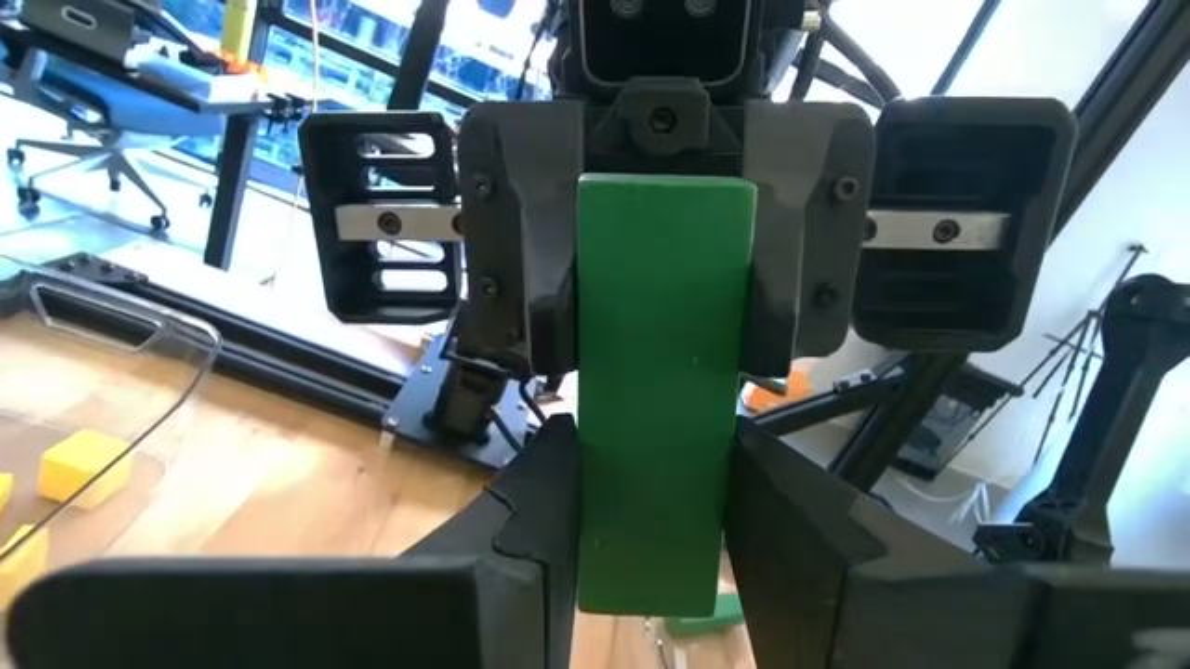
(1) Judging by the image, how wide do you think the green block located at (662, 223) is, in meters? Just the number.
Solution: 0.025
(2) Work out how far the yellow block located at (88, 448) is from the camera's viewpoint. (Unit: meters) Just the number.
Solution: 0.367
